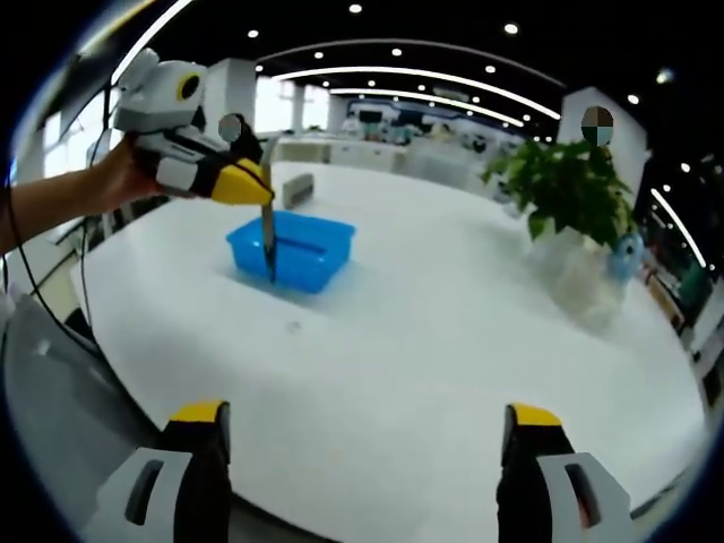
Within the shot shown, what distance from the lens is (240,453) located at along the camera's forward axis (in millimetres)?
141

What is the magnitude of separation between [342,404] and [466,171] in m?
1.538

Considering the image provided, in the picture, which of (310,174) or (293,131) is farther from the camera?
(293,131)

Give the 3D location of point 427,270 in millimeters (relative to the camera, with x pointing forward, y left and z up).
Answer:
(381, -101, 27)

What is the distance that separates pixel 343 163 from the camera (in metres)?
2.470

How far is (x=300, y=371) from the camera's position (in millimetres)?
216

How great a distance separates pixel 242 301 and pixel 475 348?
29.7 centimetres

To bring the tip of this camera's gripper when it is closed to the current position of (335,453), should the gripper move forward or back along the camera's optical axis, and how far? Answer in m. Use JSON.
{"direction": "forward", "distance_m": 0.032}

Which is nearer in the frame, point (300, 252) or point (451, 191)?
point (300, 252)

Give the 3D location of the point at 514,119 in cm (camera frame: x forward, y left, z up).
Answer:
(357.0, -333.8, 376.6)

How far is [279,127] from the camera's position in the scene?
386.7 centimetres

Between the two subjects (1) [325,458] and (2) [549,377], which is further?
(2) [549,377]

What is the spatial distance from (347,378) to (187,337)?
0.642 feet

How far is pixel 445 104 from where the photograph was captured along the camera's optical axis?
3919 millimetres

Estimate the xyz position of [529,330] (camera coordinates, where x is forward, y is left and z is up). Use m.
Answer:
(0.287, -0.242, -0.064)

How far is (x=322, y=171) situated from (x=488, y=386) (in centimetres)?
99.2

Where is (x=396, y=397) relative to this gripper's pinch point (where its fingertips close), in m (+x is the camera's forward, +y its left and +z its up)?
(0.079, -0.025, -0.040)

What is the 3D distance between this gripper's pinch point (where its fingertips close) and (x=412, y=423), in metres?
0.090

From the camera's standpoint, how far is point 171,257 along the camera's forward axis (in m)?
0.347

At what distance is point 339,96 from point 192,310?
600.8 centimetres

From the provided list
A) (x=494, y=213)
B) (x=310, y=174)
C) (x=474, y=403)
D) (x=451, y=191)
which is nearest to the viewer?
(x=474, y=403)

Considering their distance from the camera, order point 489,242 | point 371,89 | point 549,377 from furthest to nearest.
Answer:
point 371,89 → point 489,242 → point 549,377

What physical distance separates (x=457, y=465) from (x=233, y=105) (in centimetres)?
424.3

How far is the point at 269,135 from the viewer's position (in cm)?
372.3

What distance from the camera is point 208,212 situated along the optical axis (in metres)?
0.523

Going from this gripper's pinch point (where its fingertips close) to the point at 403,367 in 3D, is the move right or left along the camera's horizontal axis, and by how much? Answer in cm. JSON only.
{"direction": "right", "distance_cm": 3.5}

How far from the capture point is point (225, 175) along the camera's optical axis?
5.44 inches
